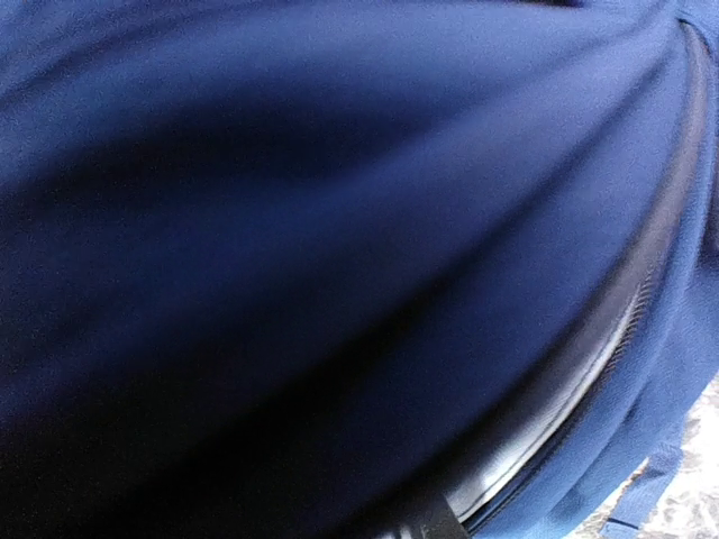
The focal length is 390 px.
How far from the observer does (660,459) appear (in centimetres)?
15.0
